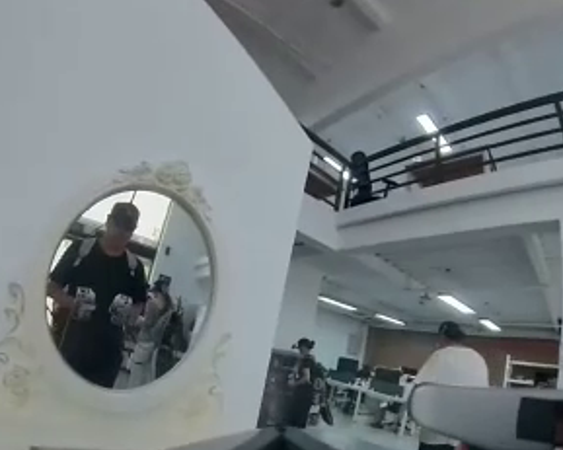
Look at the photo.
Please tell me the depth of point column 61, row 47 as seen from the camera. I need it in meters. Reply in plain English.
Looking through the camera, point column 61, row 47 is about 0.69 m away.

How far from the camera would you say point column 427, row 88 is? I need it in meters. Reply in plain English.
Point column 427, row 88 has a depth from the camera of 4.31 m.

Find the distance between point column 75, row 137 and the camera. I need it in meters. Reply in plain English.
Seen from the camera, point column 75, row 137 lies at a depth of 0.68 m.

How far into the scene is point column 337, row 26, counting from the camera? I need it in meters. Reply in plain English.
Point column 337, row 26 sits 4.19 m from the camera.

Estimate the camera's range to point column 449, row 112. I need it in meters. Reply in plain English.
The z-distance from the camera to point column 449, row 112 is 4.52 m.

